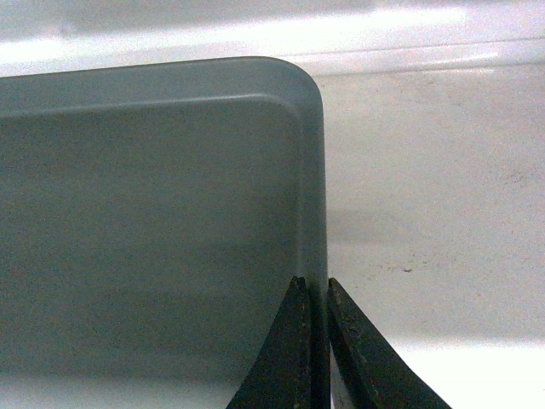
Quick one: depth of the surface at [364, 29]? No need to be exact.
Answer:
0.25 metres
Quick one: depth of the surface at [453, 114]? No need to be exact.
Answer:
0.24 metres
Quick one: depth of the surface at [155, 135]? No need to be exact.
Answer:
0.16 metres
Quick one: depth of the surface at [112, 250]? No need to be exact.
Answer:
0.13 metres
